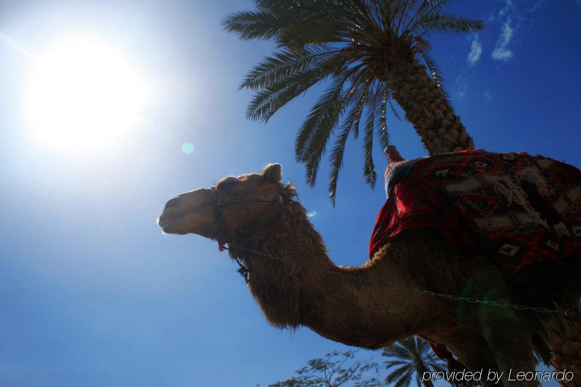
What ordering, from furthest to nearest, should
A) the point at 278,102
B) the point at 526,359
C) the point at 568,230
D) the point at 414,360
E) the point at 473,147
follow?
the point at 414,360
the point at 278,102
the point at 473,147
the point at 568,230
the point at 526,359

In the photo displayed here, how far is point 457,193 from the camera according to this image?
11.0 ft

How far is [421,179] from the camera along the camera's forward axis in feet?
11.8

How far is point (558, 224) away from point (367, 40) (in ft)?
19.8

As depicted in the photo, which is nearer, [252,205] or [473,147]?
[252,205]

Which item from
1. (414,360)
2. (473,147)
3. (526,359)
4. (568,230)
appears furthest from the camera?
(414,360)

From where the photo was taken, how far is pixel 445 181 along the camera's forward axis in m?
3.49

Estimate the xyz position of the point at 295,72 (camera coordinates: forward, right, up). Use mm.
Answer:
(8250, 100, 2488)

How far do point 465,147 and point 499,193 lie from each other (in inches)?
147

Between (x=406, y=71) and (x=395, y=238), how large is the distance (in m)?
5.36

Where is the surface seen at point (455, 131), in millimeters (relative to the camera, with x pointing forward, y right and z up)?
(6941, 2865, 1065)

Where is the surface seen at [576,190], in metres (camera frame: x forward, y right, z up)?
(3.55, 2.54, 0.02)

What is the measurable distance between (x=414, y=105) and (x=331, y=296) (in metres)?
5.48

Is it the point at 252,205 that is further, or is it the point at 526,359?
the point at 252,205

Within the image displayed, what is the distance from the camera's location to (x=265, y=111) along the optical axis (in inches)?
335

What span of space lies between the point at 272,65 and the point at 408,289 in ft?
20.1

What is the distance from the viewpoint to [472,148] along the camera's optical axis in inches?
274

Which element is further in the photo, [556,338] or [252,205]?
[556,338]

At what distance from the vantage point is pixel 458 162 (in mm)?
3648

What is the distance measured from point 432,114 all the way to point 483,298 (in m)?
4.94

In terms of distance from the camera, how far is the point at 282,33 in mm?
7656

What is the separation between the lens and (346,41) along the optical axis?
821 cm

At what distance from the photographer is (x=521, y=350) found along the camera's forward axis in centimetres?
274
